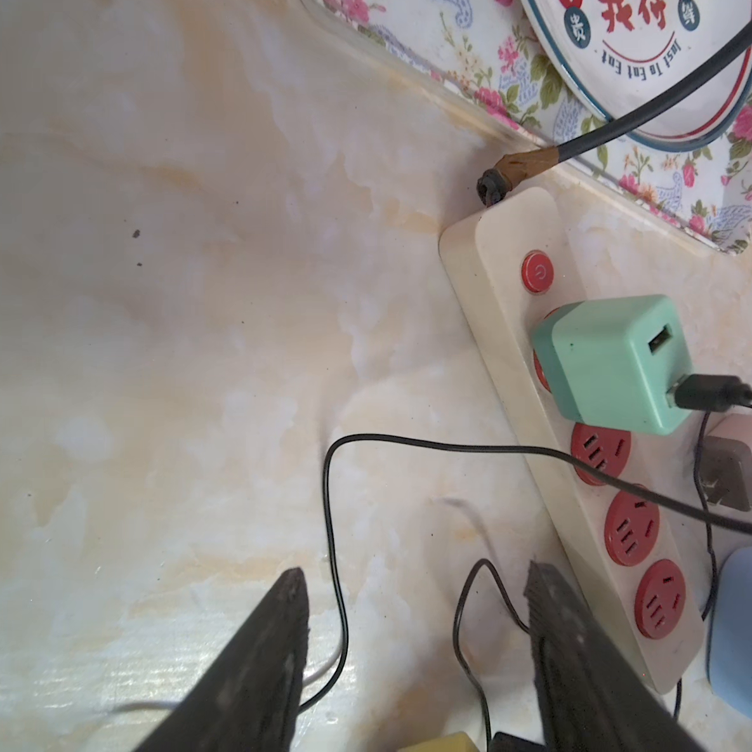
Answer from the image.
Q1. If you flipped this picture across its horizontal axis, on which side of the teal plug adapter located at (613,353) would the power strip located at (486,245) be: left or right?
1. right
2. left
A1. 2.

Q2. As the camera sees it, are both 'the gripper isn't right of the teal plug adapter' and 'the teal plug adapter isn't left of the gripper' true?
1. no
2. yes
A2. 2.

